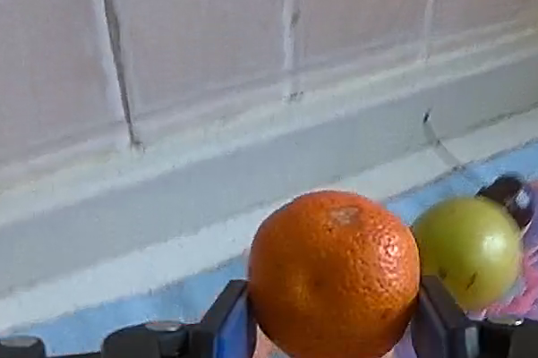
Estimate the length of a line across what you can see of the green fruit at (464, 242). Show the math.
Actual size ≈ 4.6 cm
Endpoints: (427, 209), (514, 286)
Size in the image = √((514 - 427)² + (286 - 209)²) = 116 px
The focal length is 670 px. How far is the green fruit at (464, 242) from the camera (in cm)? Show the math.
Depth = focal length · actual size / size in the image = 670 · 4.6 / 116 = 26.6 cm
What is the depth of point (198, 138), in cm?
28.6
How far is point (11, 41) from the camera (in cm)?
21.9
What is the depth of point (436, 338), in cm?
12.0
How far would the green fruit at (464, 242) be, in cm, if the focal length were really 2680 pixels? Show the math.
Depth = focal length · actual size / size in the image = 2680 · 4.6 / 116 = 106.3 cm
